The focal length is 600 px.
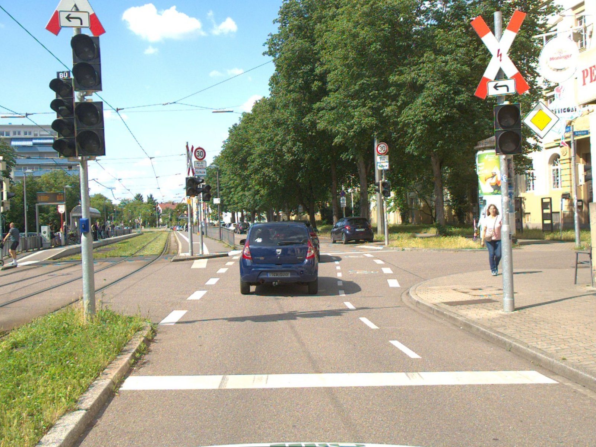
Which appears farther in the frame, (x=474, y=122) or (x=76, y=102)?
(x=474, y=122)

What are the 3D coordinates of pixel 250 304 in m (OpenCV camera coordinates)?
(-0.89, 1.45, 11.36)

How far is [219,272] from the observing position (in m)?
18.1

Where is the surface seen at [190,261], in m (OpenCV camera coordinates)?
(-4.20, 1.42, 23.37)

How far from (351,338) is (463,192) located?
56.1m

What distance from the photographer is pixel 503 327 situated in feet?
27.3

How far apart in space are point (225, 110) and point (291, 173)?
12.6 m

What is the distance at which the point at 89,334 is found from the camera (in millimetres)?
7787

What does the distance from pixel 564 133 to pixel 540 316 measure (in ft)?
15.0

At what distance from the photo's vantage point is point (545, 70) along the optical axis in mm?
12096

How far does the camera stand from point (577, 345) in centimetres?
693

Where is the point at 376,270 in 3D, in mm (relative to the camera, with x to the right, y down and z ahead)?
(2311, 1330, 17906)

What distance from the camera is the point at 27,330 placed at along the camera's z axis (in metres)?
8.31

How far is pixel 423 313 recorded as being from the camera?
1027 cm

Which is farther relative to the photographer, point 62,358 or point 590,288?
point 590,288

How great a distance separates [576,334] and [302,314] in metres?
4.40

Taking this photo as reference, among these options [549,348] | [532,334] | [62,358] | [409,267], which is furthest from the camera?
[409,267]

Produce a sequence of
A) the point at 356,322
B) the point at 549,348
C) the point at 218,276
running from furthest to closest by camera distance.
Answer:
the point at 218,276
the point at 356,322
the point at 549,348

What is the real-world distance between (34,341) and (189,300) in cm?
497

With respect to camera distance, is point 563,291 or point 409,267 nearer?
point 563,291

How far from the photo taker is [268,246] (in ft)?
41.2

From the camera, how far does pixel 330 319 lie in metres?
9.66

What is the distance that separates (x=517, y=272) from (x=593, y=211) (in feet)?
12.9
